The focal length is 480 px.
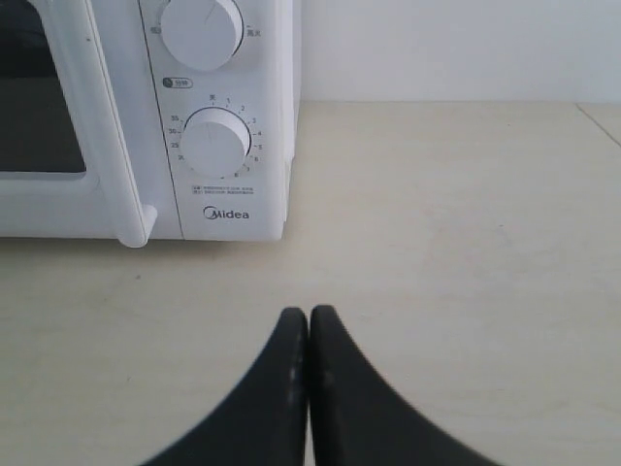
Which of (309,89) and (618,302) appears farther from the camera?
(309,89)

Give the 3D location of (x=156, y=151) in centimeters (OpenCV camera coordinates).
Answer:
(-10.7, -4.3, 33.7)

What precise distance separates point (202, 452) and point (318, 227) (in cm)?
36.3

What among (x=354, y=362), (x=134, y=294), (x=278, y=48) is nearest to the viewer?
(x=354, y=362)

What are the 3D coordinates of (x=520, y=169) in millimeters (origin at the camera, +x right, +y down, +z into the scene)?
(222, -45, 505)

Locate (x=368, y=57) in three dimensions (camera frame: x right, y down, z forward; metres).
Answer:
(0.077, -0.200, 0.620)

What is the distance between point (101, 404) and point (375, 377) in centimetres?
25.2

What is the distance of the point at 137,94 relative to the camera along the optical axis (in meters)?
0.312

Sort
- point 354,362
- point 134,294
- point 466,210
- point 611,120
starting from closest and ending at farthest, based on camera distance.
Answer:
point 354,362 < point 134,294 < point 466,210 < point 611,120

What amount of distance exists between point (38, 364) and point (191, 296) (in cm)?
10.3

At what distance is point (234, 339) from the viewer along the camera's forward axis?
1.052 ft

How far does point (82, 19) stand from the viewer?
0.832ft

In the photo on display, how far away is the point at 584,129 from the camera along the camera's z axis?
1.915 ft

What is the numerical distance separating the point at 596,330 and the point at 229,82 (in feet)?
0.967

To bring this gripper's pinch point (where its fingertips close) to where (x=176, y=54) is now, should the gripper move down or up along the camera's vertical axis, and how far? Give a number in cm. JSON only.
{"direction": "up", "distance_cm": 12.4}

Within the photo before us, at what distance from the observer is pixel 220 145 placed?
316mm

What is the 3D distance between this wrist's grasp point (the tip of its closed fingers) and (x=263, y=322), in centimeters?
21.8

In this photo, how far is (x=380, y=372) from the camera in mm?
299

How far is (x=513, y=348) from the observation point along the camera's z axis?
1.032ft

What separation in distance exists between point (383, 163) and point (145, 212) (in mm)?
264

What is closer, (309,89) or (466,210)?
(466,210)

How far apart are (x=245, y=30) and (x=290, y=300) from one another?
0.185 meters

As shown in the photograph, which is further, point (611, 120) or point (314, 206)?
point (611, 120)

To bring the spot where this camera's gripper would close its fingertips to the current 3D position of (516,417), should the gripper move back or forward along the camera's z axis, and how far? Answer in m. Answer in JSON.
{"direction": "forward", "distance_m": 0.154}

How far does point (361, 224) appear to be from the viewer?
1.395 ft

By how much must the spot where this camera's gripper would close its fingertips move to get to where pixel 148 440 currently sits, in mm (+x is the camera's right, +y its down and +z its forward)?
(-87, 92, 143)

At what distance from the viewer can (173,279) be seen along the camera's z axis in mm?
368
